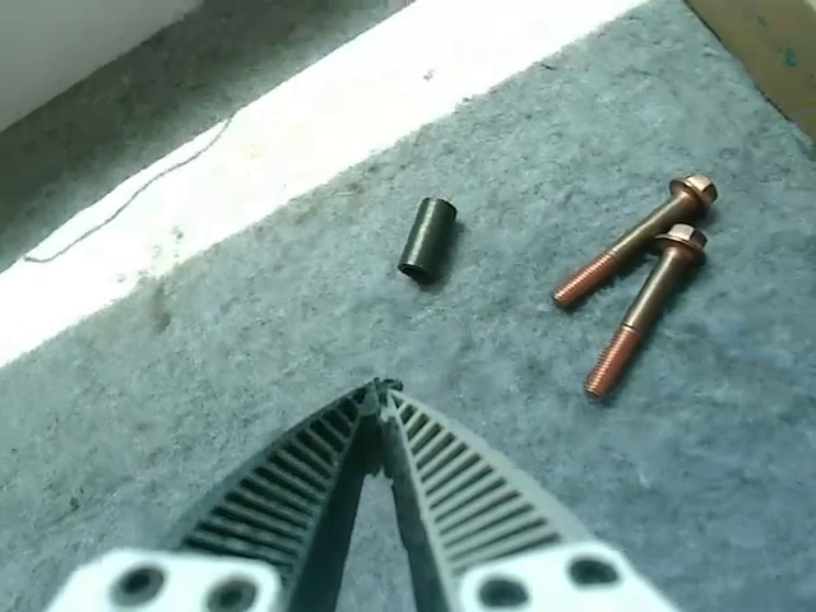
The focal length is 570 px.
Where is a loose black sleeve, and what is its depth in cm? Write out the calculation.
Pixel: (427, 240)
Endpoints: (414, 278), (442, 199)
Size in the image = sqrt((442 - 414)^2 + (278 - 199)^2) = 84 px
True size: about 3.8 cm
Depth = focal length * true size / size in the image = 570 * 3.8 / 84 = 25.8 cm
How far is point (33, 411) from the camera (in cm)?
30.0
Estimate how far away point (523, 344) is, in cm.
23.6
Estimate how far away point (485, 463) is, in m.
0.100
